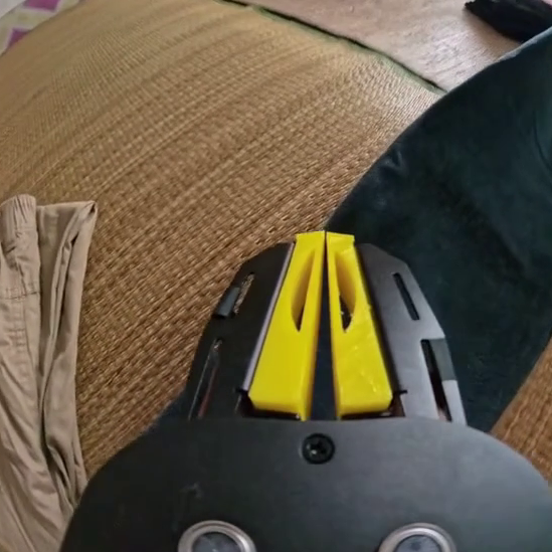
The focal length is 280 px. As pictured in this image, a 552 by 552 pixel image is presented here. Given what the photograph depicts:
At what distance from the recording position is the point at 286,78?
49.0cm

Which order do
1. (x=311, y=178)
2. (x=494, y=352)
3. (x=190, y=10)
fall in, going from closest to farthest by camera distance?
(x=494, y=352)
(x=311, y=178)
(x=190, y=10)

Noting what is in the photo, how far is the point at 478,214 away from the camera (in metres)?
0.336

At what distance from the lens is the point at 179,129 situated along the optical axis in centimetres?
46.2

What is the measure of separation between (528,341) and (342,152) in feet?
1.292

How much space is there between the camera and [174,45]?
0.597 meters

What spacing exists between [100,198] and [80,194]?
5.4 cm

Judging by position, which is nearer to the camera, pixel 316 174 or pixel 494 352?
pixel 494 352

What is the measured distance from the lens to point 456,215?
0.339 metres

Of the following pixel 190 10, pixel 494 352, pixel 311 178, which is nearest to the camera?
pixel 494 352

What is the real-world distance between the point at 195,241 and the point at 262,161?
0.529 ft

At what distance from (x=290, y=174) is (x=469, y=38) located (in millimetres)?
907

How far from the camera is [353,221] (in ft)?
1.161

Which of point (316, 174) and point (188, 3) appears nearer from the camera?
point (316, 174)

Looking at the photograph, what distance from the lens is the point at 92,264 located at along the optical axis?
0.383 m

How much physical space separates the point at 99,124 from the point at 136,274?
397 mm

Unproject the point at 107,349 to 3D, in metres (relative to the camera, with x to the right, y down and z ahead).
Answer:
(-0.223, 0.100, 0.339)

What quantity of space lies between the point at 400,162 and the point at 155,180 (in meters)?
0.388

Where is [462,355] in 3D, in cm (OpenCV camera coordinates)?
(21.5, 10.3, 28.4)

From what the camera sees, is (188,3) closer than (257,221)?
No

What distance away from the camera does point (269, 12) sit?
0.656m

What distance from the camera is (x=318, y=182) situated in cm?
39.2

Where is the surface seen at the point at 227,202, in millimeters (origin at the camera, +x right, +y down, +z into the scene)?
(-71, -102, 396)
